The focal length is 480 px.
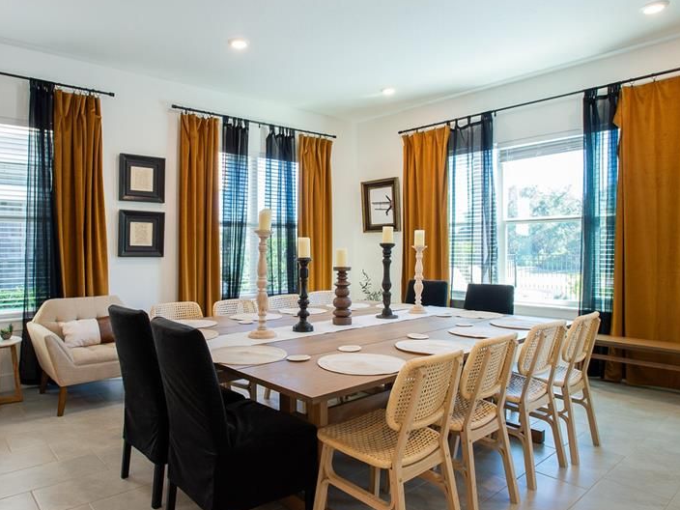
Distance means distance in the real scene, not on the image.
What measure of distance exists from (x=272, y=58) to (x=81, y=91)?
169 cm

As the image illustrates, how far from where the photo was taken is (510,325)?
3173mm

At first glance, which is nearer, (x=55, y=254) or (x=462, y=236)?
(x=55, y=254)

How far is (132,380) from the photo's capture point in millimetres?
2127

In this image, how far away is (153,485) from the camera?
2.24 m

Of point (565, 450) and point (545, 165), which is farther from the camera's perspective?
point (545, 165)

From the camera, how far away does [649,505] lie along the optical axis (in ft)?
7.66

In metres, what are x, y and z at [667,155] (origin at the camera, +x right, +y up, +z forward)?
(2.55, 0.78, 4.10)

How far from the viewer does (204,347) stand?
5.26 ft

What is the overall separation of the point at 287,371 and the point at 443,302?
277 centimetres

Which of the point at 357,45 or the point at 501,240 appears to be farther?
the point at 501,240

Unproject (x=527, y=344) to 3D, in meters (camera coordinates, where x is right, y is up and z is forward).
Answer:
(0.87, -0.42, 2.37)

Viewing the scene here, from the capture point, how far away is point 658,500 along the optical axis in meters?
2.38

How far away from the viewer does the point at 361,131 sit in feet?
21.0

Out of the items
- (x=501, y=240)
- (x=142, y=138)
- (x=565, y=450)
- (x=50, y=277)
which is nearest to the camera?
(x=565, y=450)

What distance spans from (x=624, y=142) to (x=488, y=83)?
4.69ft

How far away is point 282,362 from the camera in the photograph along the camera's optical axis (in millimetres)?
2069

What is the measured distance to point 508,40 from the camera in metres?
4.00

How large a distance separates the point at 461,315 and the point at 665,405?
5.39 ft

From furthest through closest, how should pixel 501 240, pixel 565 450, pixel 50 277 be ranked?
1. pixel 501 240
2. pixel 50 277
3. pixel 565 450

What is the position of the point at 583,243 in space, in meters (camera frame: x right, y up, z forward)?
(2.12, 0.10, 4.49)

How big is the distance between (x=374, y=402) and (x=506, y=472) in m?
0.66

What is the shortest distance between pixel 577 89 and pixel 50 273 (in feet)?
16.0
